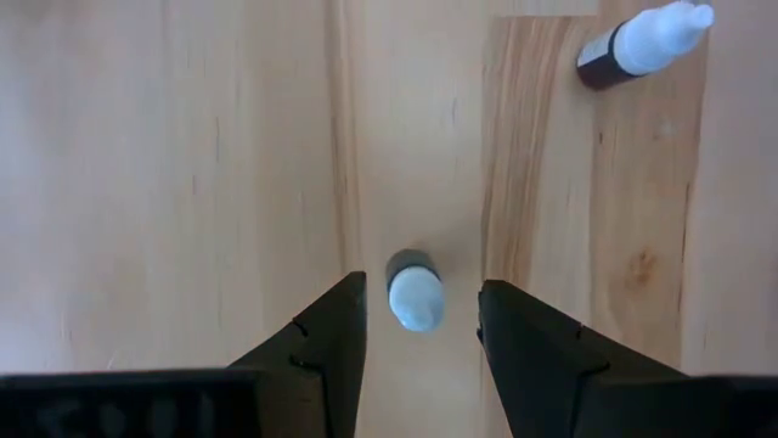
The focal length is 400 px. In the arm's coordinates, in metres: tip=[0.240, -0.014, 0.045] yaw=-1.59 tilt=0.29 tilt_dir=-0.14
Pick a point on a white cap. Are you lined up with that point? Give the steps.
White cap: at (660, 35)
Where the gripper would land: (415, 265)
Offset right in the picture ≈ 0.067 m
Offset up in the picture ≈ 0.071 m
Picture right, in the arm's axes = (cos(yaw), sin(yaw)) = (cos(-1.59), sin(-1.59)) = (-0.019, -1.000)
Picture up, in the arm's axes = (-sin(yaw), cos(yaw)) = (1.000, -0.019)
Move = offset right × picture right + offset up × picture up = 0.067 × (-0.019, -1.000) + 0.071 × (1.000, -0.019) = (0.070, -0.068) m
New position = tip + move = (0.240, -0.014) + (0.070, -0.068) = (0.310, -0.082) m
Length of the move = √(0.070² + (-0.068)²) = 0.098 m
Lined up (within 0.02 m)? 0.098 ≥ 0.02, so no
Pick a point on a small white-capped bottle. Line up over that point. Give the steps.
Small white-capped bottle: at (638, 48)
Where the gripper would land: (415, 265)
Offset right in the picture ≈ 0.065 m
Offset up in the picture ≈ 0.070 m
Picture right, in the arm's axes = (cos(yaw), sin(yaw)) = (cos(-1.59), sin(-1.59)) = (-0.019, -1.000)
Picture up, in the arm's axes = (-sin(yaw), cos(yaw)) = (1.000, -0.019)
Move = offset right × picture right + offset up × picture up = 0.065 × (-0.019, -1.000) + 0.070 × (1.000, -0.019) = (0.069, -0.066) m
New position = tip + move = (0.240, -0.014) + (0.069, -0.066) = (0.309, -0.080) m
Length of the move = √(0.069² + (-0.066)²) = 0.095 m
Lined up already (within 0.02 m)? 0.095 ≥ 0.02, so no
